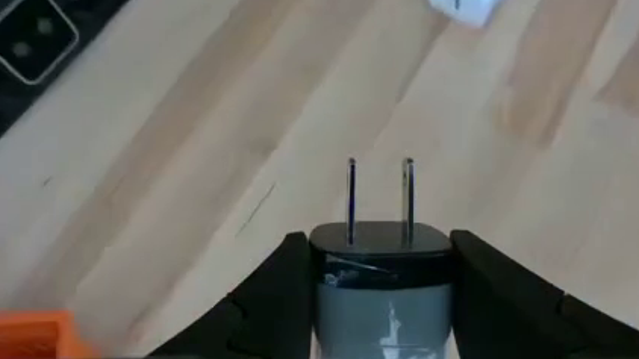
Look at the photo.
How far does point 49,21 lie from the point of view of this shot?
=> 28.0 cm
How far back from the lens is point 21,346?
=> 20.8 cm
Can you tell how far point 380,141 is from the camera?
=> 27.8 cm
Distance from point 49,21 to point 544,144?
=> 28.6 cm
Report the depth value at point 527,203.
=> 25.9 cm
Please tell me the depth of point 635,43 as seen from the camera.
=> 29.3 cm
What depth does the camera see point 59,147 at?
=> 28.9 cm
